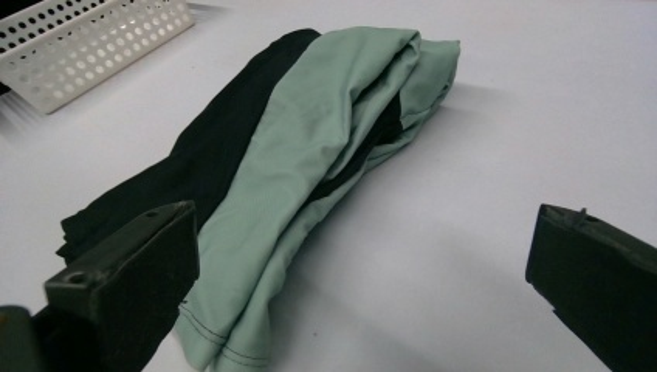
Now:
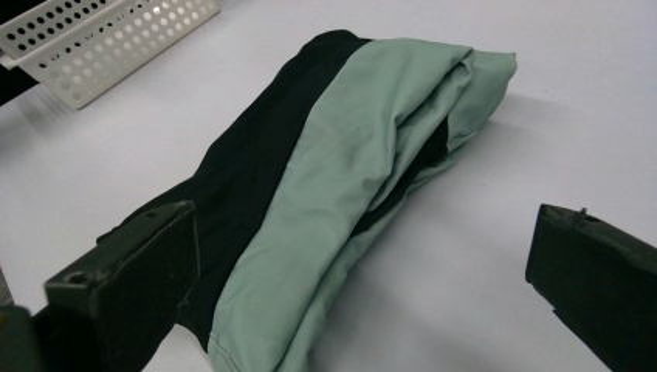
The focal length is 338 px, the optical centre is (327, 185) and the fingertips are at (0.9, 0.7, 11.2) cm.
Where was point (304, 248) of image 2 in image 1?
[266, 209]
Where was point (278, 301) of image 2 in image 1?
[239, 256]
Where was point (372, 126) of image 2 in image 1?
[331, 103]
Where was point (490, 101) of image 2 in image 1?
[438, 81]
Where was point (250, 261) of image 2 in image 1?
[214, 226]
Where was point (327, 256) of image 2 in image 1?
[287, 213]
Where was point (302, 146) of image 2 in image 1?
[266, 121]
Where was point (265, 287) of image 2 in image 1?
[228, 245]
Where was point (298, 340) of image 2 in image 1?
[259, 290]
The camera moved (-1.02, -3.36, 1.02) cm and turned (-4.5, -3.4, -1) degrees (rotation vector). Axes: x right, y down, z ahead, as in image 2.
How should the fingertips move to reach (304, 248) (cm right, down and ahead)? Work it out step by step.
In image 1: (266, 209)
Lens distortion: small
Without the rotation = (266, 209) rotated by (4.5, 3.4, 1) degrees = (286, 181)
Parallax in y = 181 - 248 = -67 px
Pixels from centre = 181 - 185 = -4 px
Depth = (focal length * move down - pixels from centre * move ahead) / parallax = (338 * (-3.36) - (-4) * 1.02) / (-67) = (-1135.68 - (-4.08)) / (-67) = -1131.6 / (-67) = 16.9 cm
Right of the camera = (x - centre x) * depth / focal length = (304 - 327) * 16.9 / 338 = -1.1 cm
Down from the camera = (y - centre y) * depth / focal length = (248 - 185) * 16.9 / 338 = 3.1 cm
From the fingertips = (right, down, depth) - fingertips = (-1.1, 3.1, 16.9) - (0.9, 0.7, 11.2) = (-2.0, 2.4, 5.7) cm
Between the fingers? no
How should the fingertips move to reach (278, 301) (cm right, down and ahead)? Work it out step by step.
In image 1: (239, 256)
Lens distortion: small
Without the rotation = (239, 256) rotated by (4.5, 3.4, 1) degrees = (260, 227)
Parallax in y = 227 - 301 = -74 px
Pixels from centre = 227 - 185 = 42 px
Depth = (focal length * move down - pixels from centre * move ahead) / parallax = (338 * (-3.36) - 42 * 1.02) / (-74) = (-1135.68 - 42.84) / (-74) = -1178.52 / (-74) = 15.9 cm
Right of the camera = (x - centre x) * depth / focal length = (278 - 327) * 15.9 / 338 = -2.3 cm
Down from the camera = (y - centre y) * depth / focal length = (301 - 185) * 15.9 / 338 = 5.5 cm
From the fingertips = (right, down, depth) - fingertips = (-2.3, 5.5, 15.9) - (0.9, 0.7, 11.2) = (-3.2, 4.8, 4.7) cm
Between the fingers? no
